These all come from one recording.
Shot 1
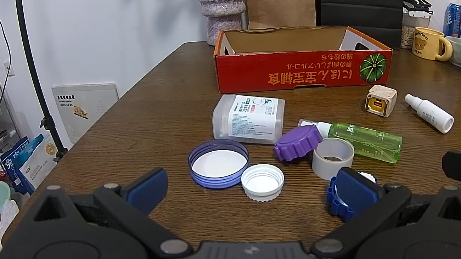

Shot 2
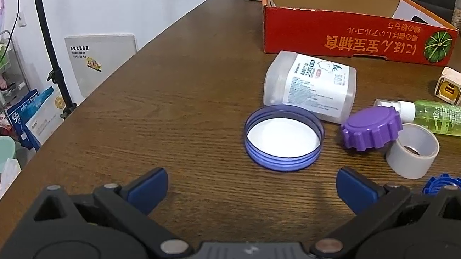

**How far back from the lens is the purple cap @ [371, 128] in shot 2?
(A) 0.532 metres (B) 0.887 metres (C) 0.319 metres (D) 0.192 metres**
D

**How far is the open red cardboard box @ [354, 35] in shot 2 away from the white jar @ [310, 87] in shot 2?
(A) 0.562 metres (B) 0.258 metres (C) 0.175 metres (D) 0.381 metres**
C

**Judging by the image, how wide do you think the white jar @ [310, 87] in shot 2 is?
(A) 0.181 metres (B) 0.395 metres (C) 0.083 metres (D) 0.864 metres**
C

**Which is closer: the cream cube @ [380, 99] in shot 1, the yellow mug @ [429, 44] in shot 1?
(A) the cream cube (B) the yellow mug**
A

